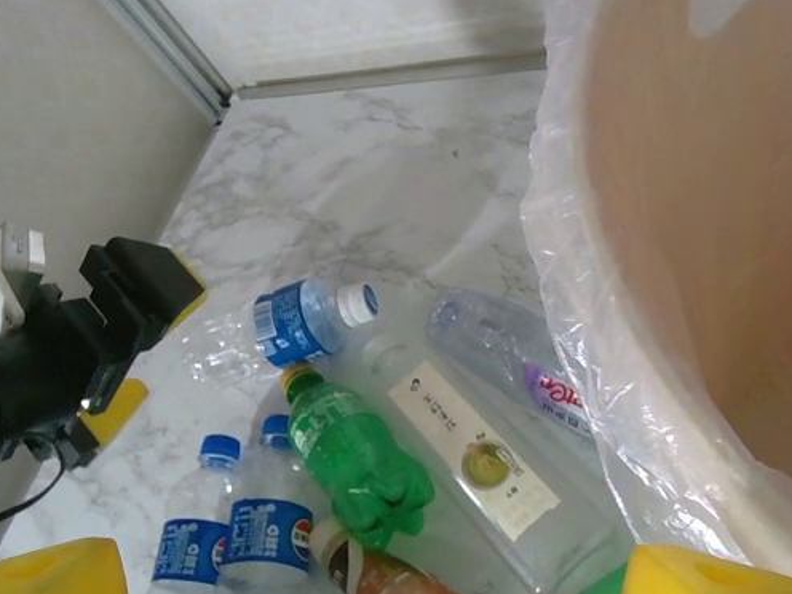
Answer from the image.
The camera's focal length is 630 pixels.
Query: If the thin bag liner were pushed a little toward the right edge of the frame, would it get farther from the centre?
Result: Yes
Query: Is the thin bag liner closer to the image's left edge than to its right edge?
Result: No
